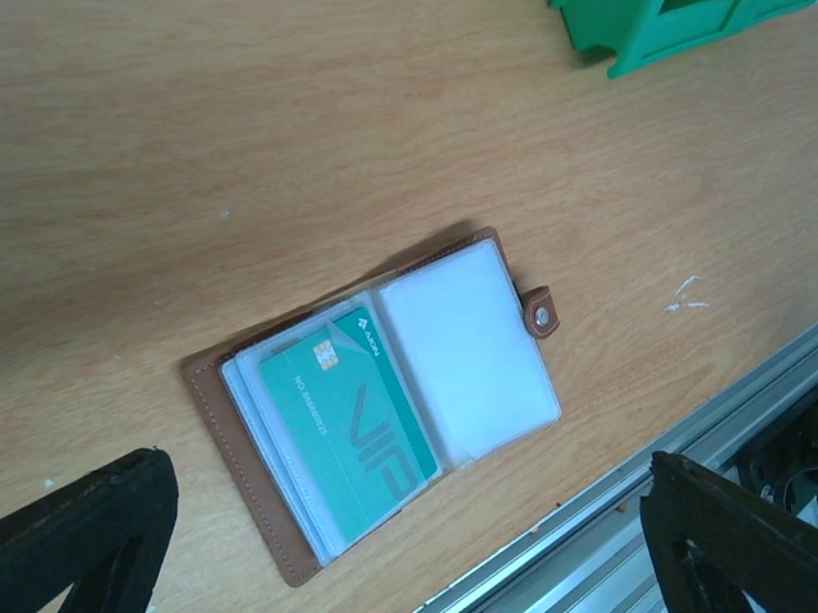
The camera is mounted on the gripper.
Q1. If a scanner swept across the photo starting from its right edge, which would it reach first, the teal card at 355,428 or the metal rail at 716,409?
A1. the metal rail

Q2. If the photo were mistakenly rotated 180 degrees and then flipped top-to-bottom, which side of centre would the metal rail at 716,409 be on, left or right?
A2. left

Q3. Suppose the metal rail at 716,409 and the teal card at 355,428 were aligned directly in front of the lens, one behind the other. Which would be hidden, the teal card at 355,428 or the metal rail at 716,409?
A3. the metal rail

